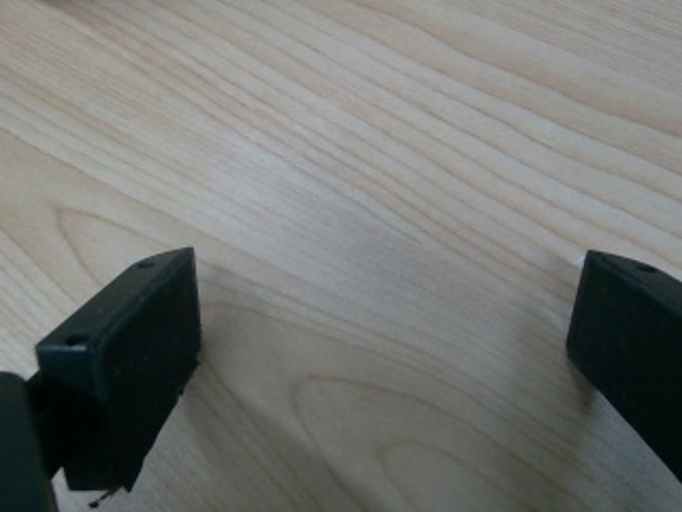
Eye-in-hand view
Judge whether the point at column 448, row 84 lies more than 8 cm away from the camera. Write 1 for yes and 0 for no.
1
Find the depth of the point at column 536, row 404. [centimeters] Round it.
10 cm
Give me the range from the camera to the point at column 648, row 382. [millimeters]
72 mm
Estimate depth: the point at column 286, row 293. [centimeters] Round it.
11 cm
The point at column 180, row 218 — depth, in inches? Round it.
5 in
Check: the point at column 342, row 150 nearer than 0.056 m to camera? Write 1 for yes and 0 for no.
0
